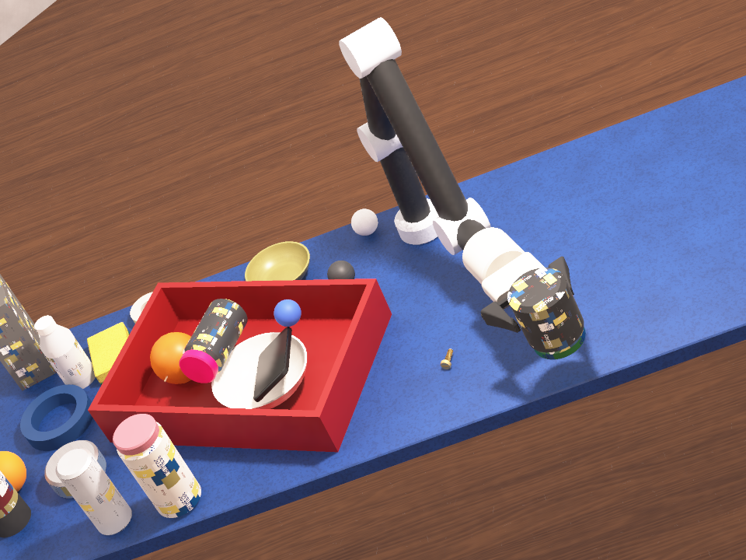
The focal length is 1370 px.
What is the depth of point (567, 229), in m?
2.05
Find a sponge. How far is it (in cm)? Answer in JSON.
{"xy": [106, 348], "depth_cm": 216.0}
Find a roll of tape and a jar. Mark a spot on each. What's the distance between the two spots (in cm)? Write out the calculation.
Roll of tape: at (47, 405), depth ≈ 212.8 cm
Jar: at (156, 465), depth ≈ 181.1 cm
Difference in the image plane ≈ 22.5 cm
Depth difference = 212.8 - 181.1 = 31.7 cm
Total distance = sqrt(difference in the image plane^2 + depth difference^2) = sqrt(22.5^2 + 31.7^2) = 38.9 cm
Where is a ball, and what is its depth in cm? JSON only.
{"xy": [364, 222], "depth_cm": 216.5}
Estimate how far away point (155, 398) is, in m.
2.07
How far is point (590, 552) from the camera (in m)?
2.54
